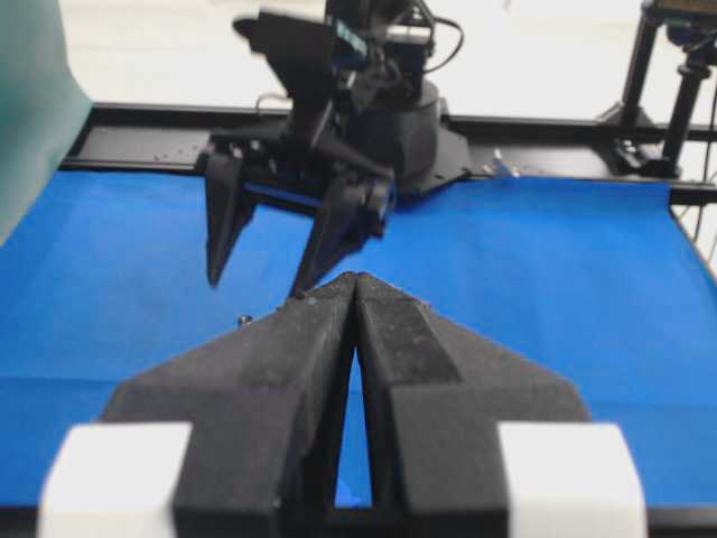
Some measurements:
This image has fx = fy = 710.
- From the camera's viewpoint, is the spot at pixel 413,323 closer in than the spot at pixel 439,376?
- no
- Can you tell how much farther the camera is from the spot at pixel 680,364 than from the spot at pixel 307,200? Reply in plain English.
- How much farther the spot at pixel 680,364 is than the spot at pixel 307,200 from the camera: 8.2 centimetres.
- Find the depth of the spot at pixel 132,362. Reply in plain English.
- The camera's distance to the spot at pixel 132,362 comes out to 52.8 centimetres.
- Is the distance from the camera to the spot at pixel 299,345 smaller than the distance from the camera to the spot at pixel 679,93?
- yes
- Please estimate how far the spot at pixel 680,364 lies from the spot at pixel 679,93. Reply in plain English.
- The straight-line distance between the spot at pixel 680,364 and the spot at pixel 679,93 is 36.4 centimetres.
